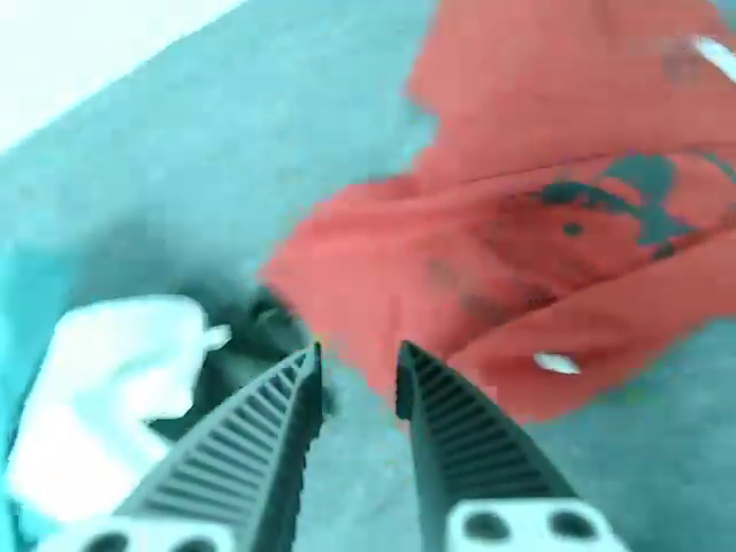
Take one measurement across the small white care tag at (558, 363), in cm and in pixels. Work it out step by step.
Actual size ≈ 2.3 cm
Edges: (533, 358), (578, 368)
Apparent size = √((578 − 533)² + (368 − 358)²) = 46 px
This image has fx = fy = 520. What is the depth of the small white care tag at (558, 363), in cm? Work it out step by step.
Depth = focal length × actual size ÷ apparent size = 520 × 2.3 ÷ 46 = 26.0 cm
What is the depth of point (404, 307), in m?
0.296
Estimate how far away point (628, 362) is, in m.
0.271
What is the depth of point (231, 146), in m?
0.342
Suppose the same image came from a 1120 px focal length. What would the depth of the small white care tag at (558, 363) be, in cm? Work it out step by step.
Depth = focal length × actual size ÷ apparent size = 1120 × 2.3 ÷ 46 = 56.0 cm
